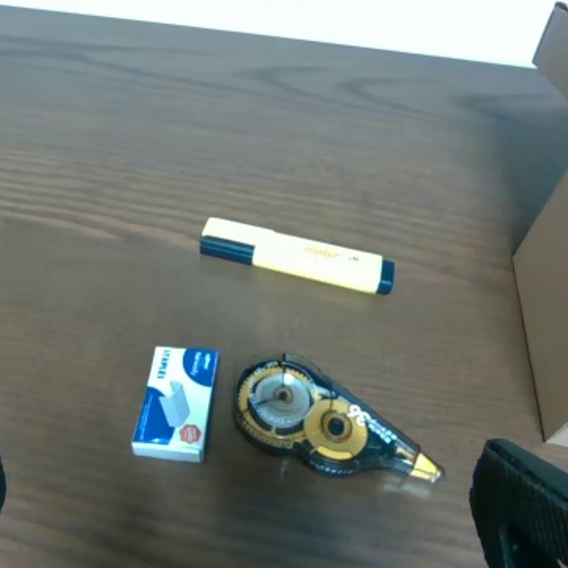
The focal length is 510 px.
With respect to the gripper tips, the lateral displacement of the highlighter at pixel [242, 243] is 0.2 inches to the right.
